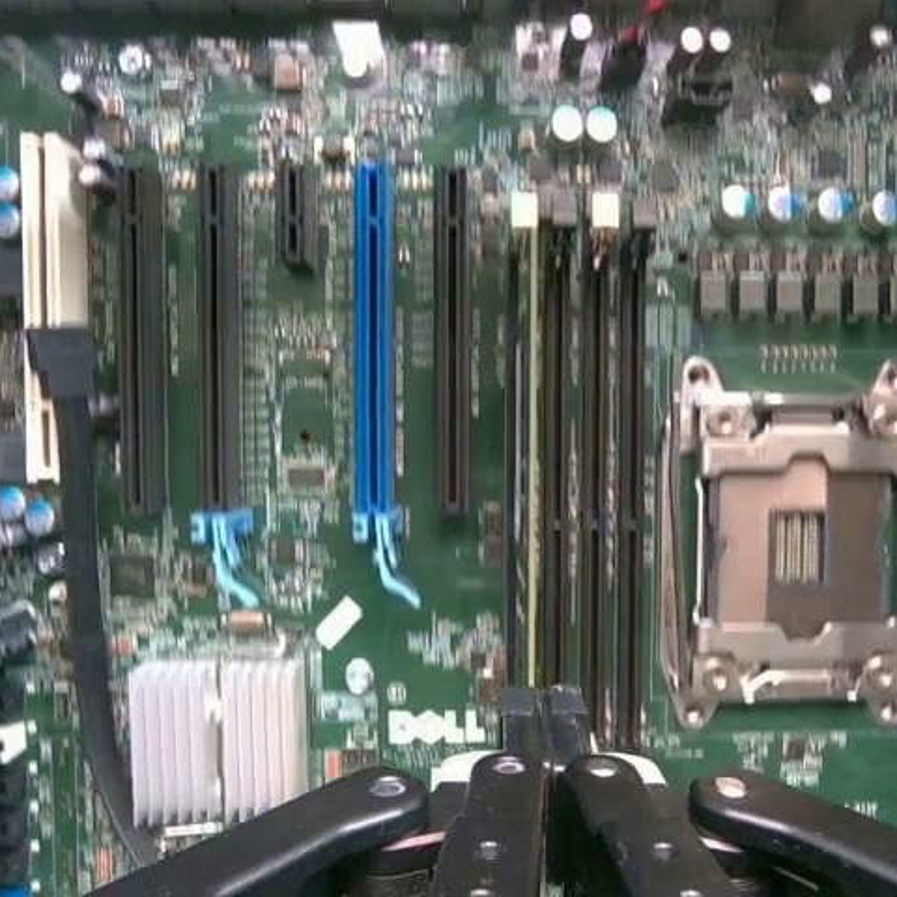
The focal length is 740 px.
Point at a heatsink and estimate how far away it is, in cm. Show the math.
Location: (215, 724)
Opposite edges: (131, 742), (305, 742)
Size in the image = 305 - 131 = 174 px
Actual size ≈ 4.5 cm
Depth = focal length * actual size / size in the image = 740 * 4.5 / 174 = 19.1 cm
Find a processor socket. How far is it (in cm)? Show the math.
Location: (810, 598)
Opposite edges: (796, 395), (796, 701)
Size in the image = 701 - 395 = 306 px
Actual size ≈ 8.4 cm
Depth = focal length * actual size / size in the image = 740 * 8.4 / 306 = 20.3 cm
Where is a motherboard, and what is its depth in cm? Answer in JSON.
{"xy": [531, 350], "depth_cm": 19.8}
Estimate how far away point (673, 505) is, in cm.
20.1
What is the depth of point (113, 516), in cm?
19.8
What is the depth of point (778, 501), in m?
0.20
